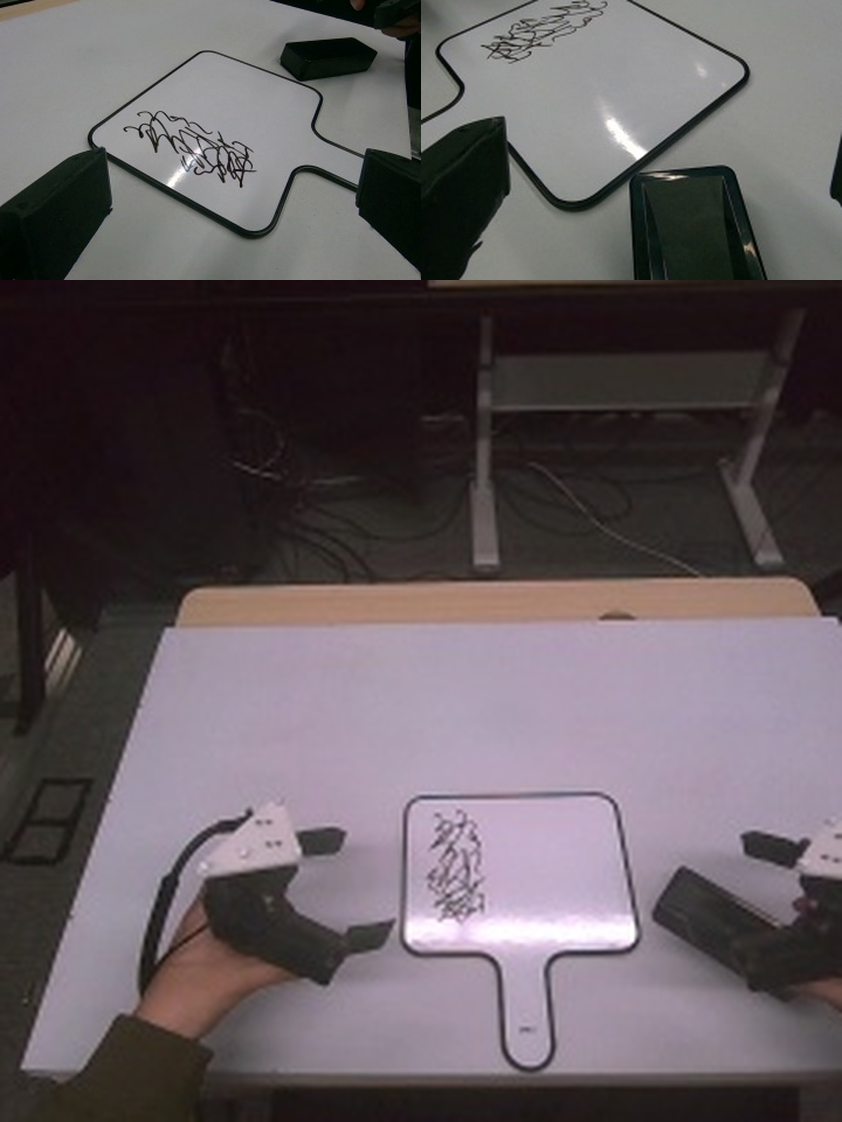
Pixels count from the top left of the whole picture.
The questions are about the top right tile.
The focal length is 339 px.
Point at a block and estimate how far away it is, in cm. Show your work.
Position in the image: (695, 232)
Edges: (633, 233), (750, 226)
Size in pixels = √((750 - 633)² + (233 - 226)²) = 117 px
Real size ≈ 4.8 cm
Distance from the camera = focal length · real size / size in pixels = 339 · 4.8 / 117 = 13.9 cm
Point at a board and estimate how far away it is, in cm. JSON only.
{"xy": [602, 80], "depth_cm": 23.7}
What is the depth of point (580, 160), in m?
0.19
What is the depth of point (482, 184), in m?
0.07
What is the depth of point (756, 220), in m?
0.17
